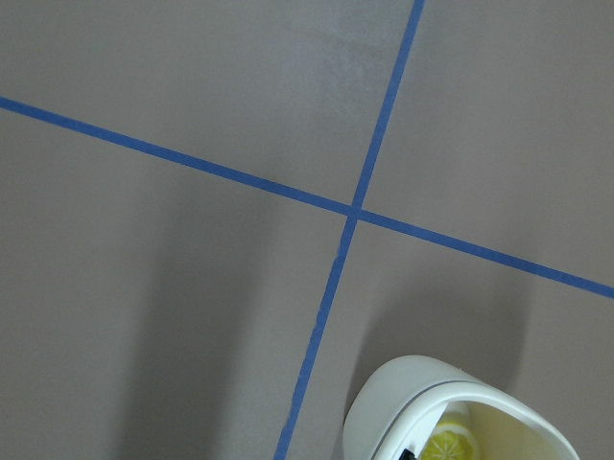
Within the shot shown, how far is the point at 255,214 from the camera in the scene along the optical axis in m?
0.415

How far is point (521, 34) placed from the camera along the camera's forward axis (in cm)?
43.9

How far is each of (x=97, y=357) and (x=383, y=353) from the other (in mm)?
259

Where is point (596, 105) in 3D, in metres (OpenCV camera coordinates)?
(0.285, -0.121, 0.437)

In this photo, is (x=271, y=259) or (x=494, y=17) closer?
(x=271, y=259)

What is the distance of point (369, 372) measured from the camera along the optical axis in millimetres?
408

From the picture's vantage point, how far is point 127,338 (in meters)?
0.401

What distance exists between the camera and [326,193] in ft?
1.374

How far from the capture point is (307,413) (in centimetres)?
40.2

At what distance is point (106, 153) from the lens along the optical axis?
1.355 feet

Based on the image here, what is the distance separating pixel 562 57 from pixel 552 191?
135 mm

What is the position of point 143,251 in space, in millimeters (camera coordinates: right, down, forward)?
(-151, 21, 408)

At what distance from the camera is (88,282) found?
40.3 centimetres

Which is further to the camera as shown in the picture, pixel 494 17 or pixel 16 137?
pixel 494 17

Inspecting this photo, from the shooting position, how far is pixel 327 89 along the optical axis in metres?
0.427

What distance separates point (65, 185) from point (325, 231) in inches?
9.61

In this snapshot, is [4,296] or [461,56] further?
[461,56]

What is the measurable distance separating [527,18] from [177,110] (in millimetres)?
357

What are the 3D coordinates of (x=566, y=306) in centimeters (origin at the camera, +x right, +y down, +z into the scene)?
(24.5, 7.4, 42.0)

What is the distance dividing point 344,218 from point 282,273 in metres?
0.078

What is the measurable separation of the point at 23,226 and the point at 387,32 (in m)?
0.389
